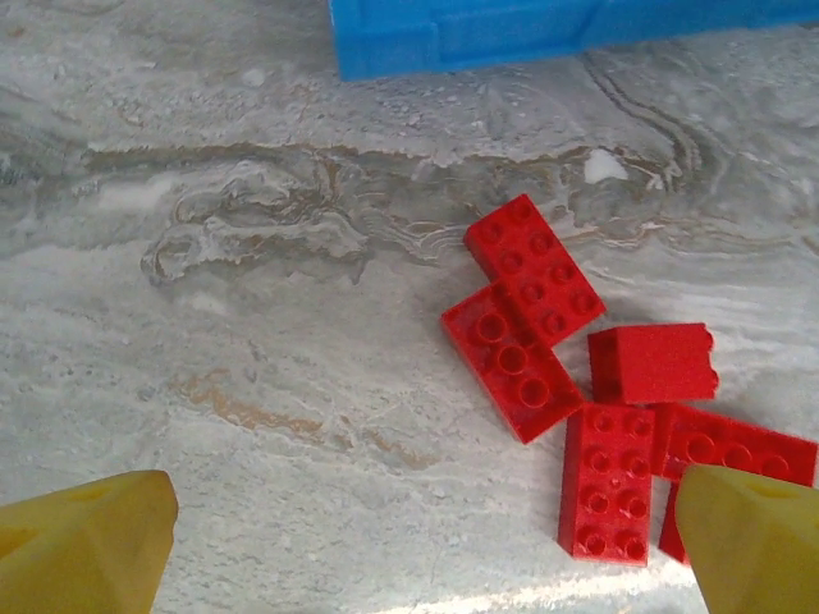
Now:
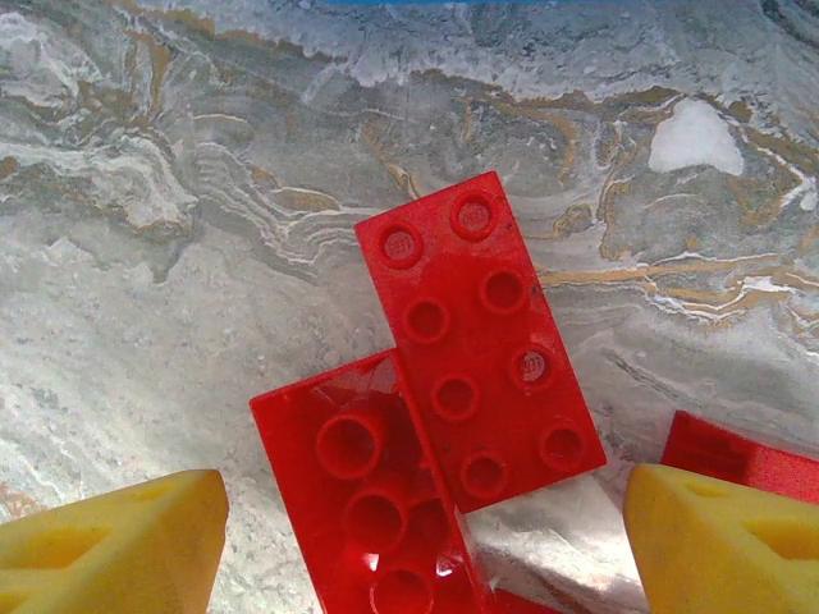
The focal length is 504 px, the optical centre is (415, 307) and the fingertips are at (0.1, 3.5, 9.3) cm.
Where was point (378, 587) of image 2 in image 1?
[522, 389]
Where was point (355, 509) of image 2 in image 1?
[501, 356]
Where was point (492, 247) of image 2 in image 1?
[532, 225]
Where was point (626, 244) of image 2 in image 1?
[585, 219]
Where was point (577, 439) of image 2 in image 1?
[592, 300]
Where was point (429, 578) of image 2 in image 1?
[544, 379]
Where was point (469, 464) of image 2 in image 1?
[549, 320]
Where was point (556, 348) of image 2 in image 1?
[571, 263]
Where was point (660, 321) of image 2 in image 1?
[610, 251]
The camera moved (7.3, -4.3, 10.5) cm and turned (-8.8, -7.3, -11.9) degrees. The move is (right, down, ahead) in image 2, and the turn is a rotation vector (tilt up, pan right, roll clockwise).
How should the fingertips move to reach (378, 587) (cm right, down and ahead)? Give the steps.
Match in image 1: (522, 389)
Lens distortion: small
Without the rotation = (522, 389) rotated by (8.8, 7.3, 11.9) degrees = (577, 340)
Shift in y = 340 - 587 = -247 px
Pixels from centre = 340 - 307 = 33 px
Depth = (focal length × move down - pixels from centre × move ahead) / shift = (504 × (-4.3) - 33 × 10.5) / (-247) = (-2167.2 - 346.5) / (-247) = -2513.7 / (-247) = 10.2 cm
Right of the camera = (x - centre x) × depth / focal length = (378 - 415) × 10.2 / 504 = -0.7 cm
Down from the camera = (y - centre y) × depth / focal length = (587 - 307) × 10.2 / 504 = 5.7 cm
Offset = (right, down, depth) - fingertips = (-0.7, 5.7, 10.2) - (0.1, 3.5, 9.3) = (-0.8, 2.2, 0.9) cm
Between the fingers? no
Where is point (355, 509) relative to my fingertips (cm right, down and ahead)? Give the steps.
Match in image 1: (501, 356)
Lens distortion: small
Without the rotation = (501, 356) rotated by (8.8, 7.3, 11.9) degrees = (564, 303)
Shift in x = 564 - 355 = 209 px
Pixels from centre = 564 - 415 = 149 px
Depth = (focal length × move right - pixels from centre × move ahead) / shift = (504 × 7.3 - 149 × 10.5) / 209 = (3679.2 - 1564.5) / 209 = 2114.7 / 209 = 10.1 cm
Right of the camera = (x - centre x) × depth / focal length = (355 - 415) × 10.1 / 504 = -1.2 cm
Down from the camera = (y - centre y) × depth / focal length = (509 - 307) × 10.1 / 504 = 4.0 cm
Offset = (right, down, depth) - fingertips = (-1.2, 4.0, 10.1) - (0.1, 3.5, 9.3) = (-1.3, 0.5, 0.8) cm
Between the fingers? yes
